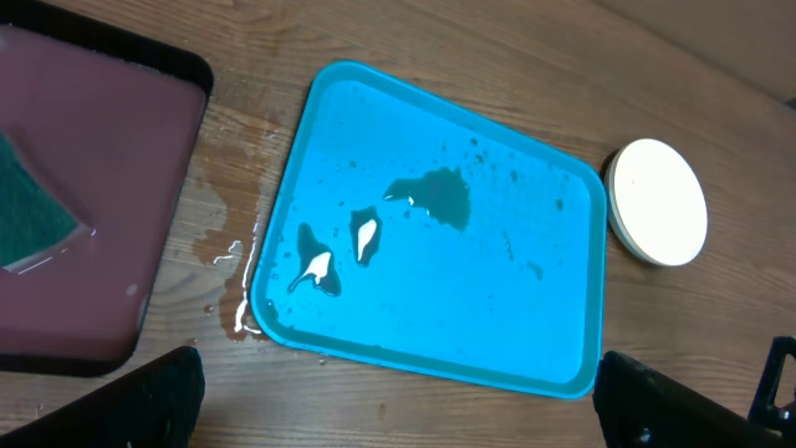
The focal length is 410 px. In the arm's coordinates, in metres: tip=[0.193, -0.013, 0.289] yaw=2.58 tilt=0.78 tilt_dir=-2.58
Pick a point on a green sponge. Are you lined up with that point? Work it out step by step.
Green sponge: at (23, 200)
Where the gripper would land, going straight down: (265, 331)
Offset right in the image ~ -0.178 m
Offset up in the image ~ 0.091 m
Image right, in the arm's axes = (cos(yaw), sin(yaw)) = (cos(2.58), sin(2.58)) = (-0.846, 0.533)
Image up, in the arm's axes = (-sin(yaw), cos(yaw)) = (-0.533, -0.846)
Move = offset right * image right + offset up * image up = -0.178 * (-0.846, 0.533) + 0.091 * (-0.533, -0.846) = (0.102, -0.172) m
New position = tip + move = (0.193, -0.013) + (0.102, -0.172) = (0.295, -0.185) m
Distance to move = sqrt(0.102**2 + (-0.172)**2) = 0.200 m
Lined up (within 0.02 m)? 0.200 >= 0.02, so no
